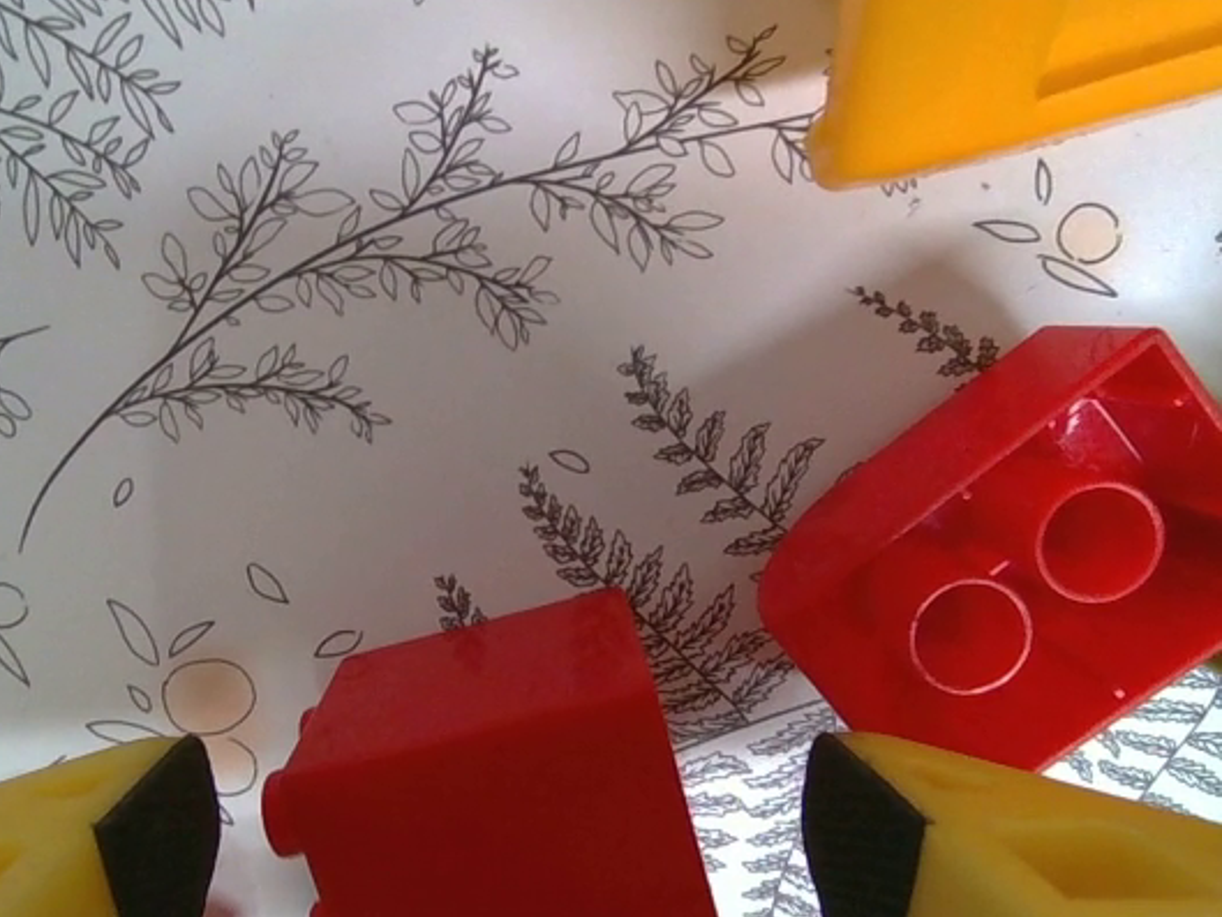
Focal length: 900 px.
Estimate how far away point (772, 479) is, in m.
0.113
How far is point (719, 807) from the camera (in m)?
0.120
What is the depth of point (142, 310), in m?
0.114
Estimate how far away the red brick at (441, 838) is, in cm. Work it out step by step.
Real size: about 3.8 cm
Edge pixels: (311, 873), (677, 775)
Size in the image = sqrt((677 - 311)^2 + (873 - 775)^2) = 379 px
Depth = focal length * real size / size in the image = 900 * 3.8 / 379 = 9.0 cm
